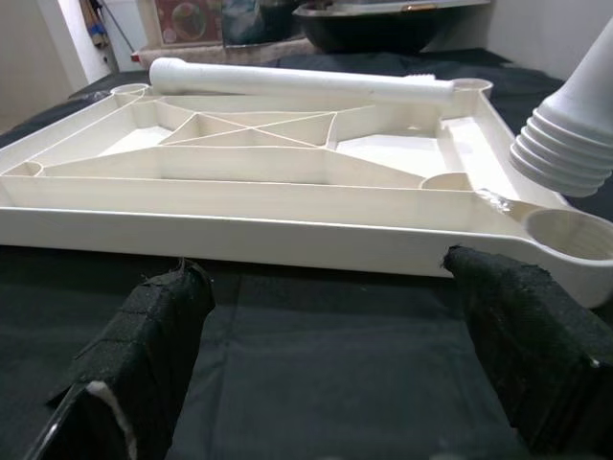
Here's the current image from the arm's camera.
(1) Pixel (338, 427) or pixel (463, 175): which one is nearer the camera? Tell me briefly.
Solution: Looking at pixel (338, 427) and pixel (463, 175), what sits nearer the lens is pixel (338, 427).
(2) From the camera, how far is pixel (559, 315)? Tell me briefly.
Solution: The distance between the lens and pixel (559, 315) is 6.7 cm.
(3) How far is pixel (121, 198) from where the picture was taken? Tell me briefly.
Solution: Measured from the camera, pixel (121, 198) is 24.0 cm away.
